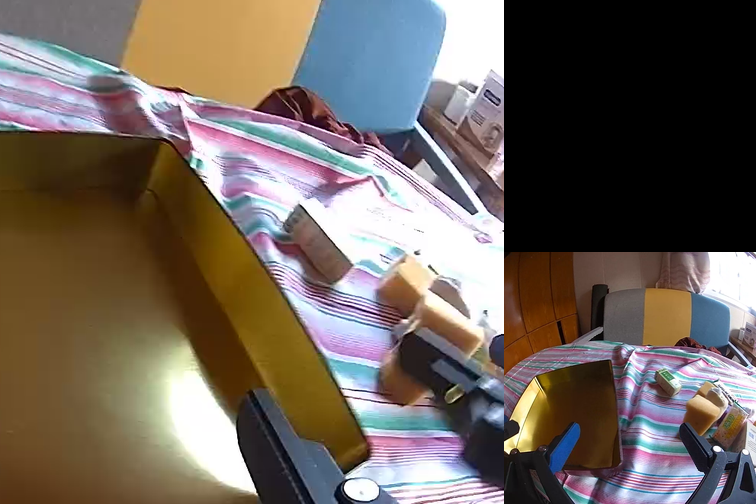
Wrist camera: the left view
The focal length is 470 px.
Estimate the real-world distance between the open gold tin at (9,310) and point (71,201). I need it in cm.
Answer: ~11.7 centimetres
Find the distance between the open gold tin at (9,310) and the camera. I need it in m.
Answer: ~0.243 metres
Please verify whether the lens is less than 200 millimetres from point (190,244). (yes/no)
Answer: No
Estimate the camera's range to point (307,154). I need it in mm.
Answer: ~556 millimetres
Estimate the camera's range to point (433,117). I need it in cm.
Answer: ~136.6 centimetres
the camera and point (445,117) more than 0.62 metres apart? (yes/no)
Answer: Yes
